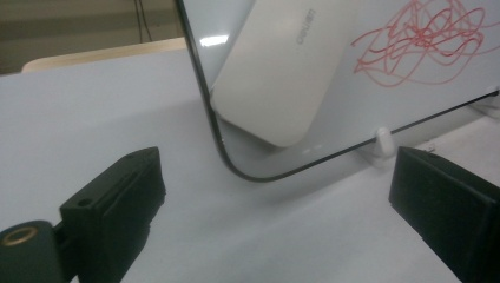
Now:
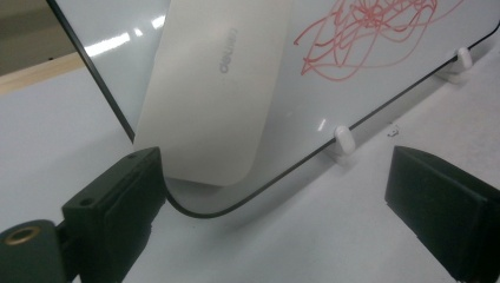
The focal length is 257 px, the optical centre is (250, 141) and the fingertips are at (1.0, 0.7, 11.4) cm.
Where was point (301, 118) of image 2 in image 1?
[348, 112]
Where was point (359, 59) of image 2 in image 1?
[406, 72]
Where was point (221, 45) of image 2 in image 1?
[300, 21]
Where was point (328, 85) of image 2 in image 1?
[376, 88]
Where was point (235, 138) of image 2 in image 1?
[296, 103]
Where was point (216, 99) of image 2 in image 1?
[286, 66]
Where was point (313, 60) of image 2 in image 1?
[365, 63]
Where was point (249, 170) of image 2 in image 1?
[303, 136]
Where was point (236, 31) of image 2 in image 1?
[314, 12]
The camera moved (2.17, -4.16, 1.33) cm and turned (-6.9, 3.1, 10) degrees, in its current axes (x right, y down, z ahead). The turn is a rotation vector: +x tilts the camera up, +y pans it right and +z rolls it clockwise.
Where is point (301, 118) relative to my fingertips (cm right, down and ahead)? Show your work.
Same point in image 1: (348, 112)
Lens distortion: small
Without the rotation = (348, 112) rotated by (6.9, -3.1, -10) degrees = (325, 65)
Shift in y = 65 - 118 = -53 px
Pixels from centre = 65 - 141 = -76 px
Depth = (focal length * move down - pixels from centre * move ahead) / shift = (257 * (-4.16) - (-76) * 1.33) / (-53) = (-1069.12 - (-101.08)) / (-53) = -968.04 / (-53) = 18.3 cm
Right of the camera = (x - centre x) * depth / focal length = (301 - 250) * 18.3 / 257 = 3.6 cm
Down from the camera = (y - centre y) * depth / focal length = (118 - 141) * 18.3 / 257 = -1.6 cm
From the fingertips = (right, down, depth) - fingertips = (3.6, -1.6, 18.3) - (1.0, 0.7, 11.4) = (2.6, -2.3, 6.9) cm
Is that point where the fingertips would close? no
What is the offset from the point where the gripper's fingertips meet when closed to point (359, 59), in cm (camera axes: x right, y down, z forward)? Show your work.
Same point in image 1: (406, 72)
Lens distortion: small
Without the rotation = (406, 72) rotated by (6.9, -3.1, -10) degrees = (377, 15)
Shift in y = 15 - 59 = -44 px
Pixels from centre = 15 - 141 = -126 px
Depth = (focal length * move down - pixels from centre * move ahead) / shift = (257 * (-4.16) - (-126) * 1.33) / (-44) = (-1069.12 - (-167.58)) / (-44) = -901.54 / (-44) = 20.5 cm
Right of the camera = (x - centre x) * depth / focal length = (359 - 250) * 20.5 / 257 = 8.7 cm
Down from the camera = (y - centre y) * depth / focal length = (59 - 141) * 20.5 / 257 = -6.5 cm
From the fingertips = (right, down, depth) - fingertips = (8.7, -6.5, 20.5) - (1.0, 0.7, 11.4) = (7.7, -7.2, 9.1) cm
Is that point where the fingertips would close? no
